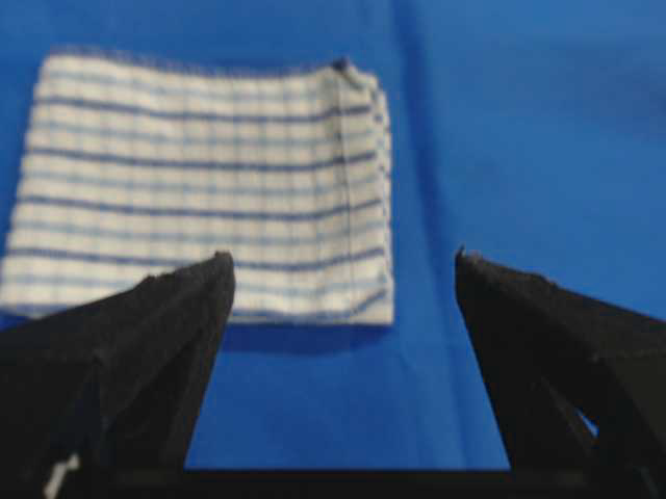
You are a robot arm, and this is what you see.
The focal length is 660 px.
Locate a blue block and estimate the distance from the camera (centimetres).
No blue block visible
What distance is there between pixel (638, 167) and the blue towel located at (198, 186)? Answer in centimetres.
Approx. 23.1 cm
